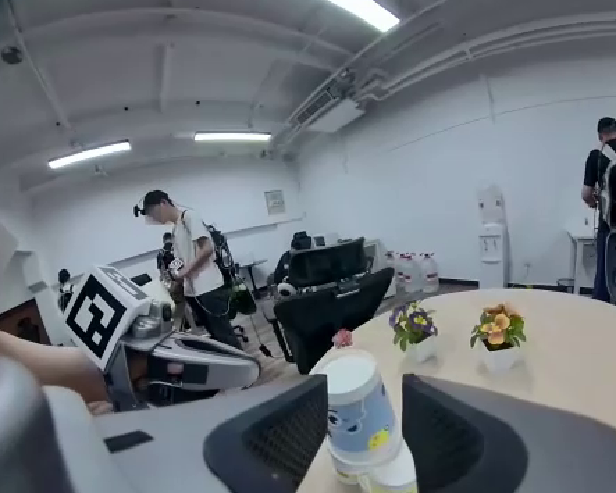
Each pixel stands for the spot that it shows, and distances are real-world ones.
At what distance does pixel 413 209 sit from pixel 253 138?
2795 millimetres

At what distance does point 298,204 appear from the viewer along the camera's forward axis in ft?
17.166

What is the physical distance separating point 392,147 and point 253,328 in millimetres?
3354

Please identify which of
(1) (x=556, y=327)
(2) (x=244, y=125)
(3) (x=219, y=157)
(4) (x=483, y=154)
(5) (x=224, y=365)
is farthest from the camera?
(3) (x=219, y=157)

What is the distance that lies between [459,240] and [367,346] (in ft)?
8.010

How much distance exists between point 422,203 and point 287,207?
10.530 feet

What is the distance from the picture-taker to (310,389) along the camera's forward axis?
0.080m

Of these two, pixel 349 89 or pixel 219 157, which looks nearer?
pixel 349 89

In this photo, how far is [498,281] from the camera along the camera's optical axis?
169.2 centimetres

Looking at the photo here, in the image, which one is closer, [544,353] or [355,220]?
[544,353]

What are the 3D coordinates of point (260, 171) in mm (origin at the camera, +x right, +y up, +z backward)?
(-1102, 1694, -4838)

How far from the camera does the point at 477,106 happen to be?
5.797 feet

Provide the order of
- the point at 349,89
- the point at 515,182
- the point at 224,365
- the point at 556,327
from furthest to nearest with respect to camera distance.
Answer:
the point at 349,89
the point at 515,182
the point at 556,327
the point at 224,365

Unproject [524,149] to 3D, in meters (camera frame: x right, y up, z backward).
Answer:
(2.191, 1.165, -1.411)

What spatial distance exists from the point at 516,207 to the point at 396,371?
2.472 m

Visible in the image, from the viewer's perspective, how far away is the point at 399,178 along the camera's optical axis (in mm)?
2902

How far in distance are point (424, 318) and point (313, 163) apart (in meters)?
4.773

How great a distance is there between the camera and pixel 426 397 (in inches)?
2.49

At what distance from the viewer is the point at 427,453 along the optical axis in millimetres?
56

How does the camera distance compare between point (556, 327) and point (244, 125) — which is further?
point (244, 125)

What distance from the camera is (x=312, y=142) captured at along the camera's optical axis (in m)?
4.624

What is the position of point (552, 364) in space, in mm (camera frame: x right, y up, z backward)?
(483, -234, -198)

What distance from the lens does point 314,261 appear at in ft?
2.576
